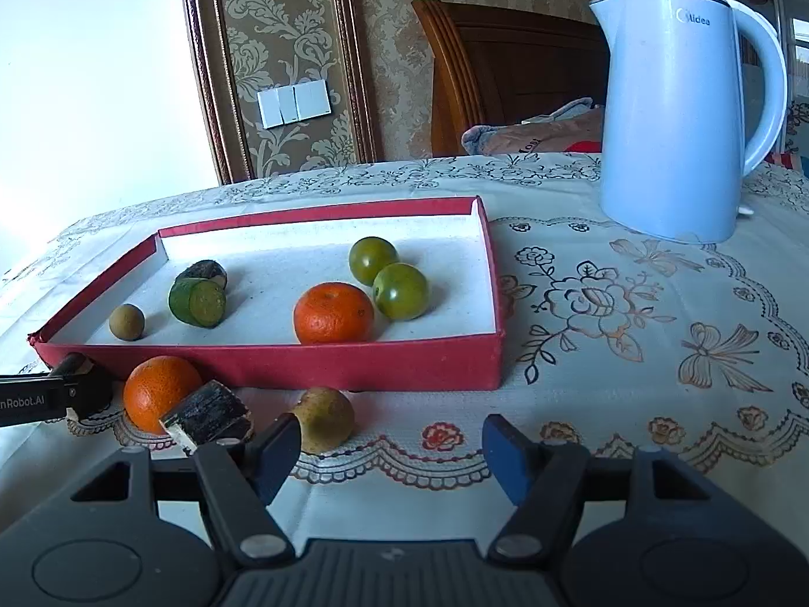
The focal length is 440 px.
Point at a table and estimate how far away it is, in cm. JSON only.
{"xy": [666, 355], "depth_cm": 20.7}
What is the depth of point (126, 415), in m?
0.218
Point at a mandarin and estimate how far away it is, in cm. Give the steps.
Position in the image: (334, 314)
Endpoints: (293, 314), (376, 312)
Apparent size = sqrt((376 - 293)^2 + (314 - 312)^2) = 83 px
Physical size ≈ 4.5 cm
Distance = focal length * physical size / apparent size = 440 * 4.5 / 83 = 23.9 cm
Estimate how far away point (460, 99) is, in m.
1.083
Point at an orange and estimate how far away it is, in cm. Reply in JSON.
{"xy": [156, 393], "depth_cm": 18.5}
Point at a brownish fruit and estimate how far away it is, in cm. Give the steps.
Position in the image: (323, 419)
Endpoints: (317, 387), (332, 449)
Apparent size = sqrt((332 - 317)^2 + (449 - 387)^2) = 64 px
Physical size ≈ 2.8 cm
Distance = focal length * physical size / apparent size = 440 * 2.8 / 64 = 19.2 cm
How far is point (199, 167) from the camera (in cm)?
86.9
